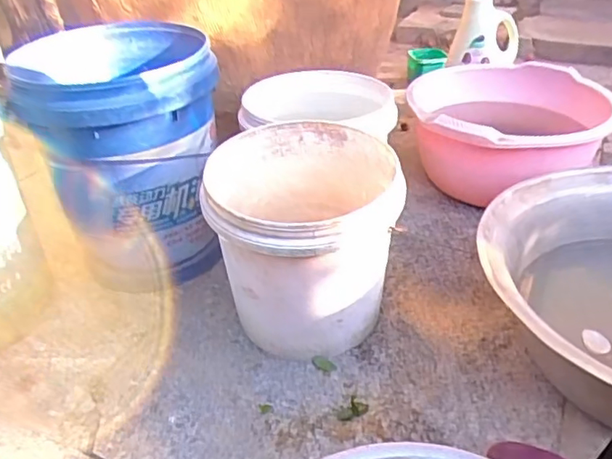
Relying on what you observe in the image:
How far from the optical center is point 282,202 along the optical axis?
3.112ft

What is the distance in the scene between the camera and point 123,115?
77.5cm

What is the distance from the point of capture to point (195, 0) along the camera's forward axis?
3.285ft

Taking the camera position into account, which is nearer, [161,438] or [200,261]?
[161,438]

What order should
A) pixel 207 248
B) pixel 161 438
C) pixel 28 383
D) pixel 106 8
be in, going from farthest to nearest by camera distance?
pixel 106 8 → pixel 207 248 → pixel 28 383 → pixel 161 438

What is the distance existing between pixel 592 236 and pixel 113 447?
81.2 centimetres

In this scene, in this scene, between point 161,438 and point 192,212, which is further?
point 192,212

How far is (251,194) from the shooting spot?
919 mm

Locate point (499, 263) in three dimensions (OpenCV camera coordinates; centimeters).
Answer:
(26.5, 4.6, 78.4)

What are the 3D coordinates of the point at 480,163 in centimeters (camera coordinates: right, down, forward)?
(34.1, -13.0, 112.4)

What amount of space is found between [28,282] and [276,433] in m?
0.454

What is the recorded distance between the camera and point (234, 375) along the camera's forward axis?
84.0cm

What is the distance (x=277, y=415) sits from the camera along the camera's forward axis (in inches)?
30.50

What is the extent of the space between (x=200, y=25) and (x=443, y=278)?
0.630m

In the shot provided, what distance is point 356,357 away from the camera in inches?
33.64

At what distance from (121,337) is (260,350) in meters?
0.230

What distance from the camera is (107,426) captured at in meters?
0.770

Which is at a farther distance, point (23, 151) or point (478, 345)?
point (23, 151)

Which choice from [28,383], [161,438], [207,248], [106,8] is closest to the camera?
[161,438]

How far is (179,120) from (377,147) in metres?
0.292

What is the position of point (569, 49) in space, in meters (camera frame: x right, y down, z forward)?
(0.936, -0.638, 2.038)

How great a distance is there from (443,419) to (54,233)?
77.2 cm

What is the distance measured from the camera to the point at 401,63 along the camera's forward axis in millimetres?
2038
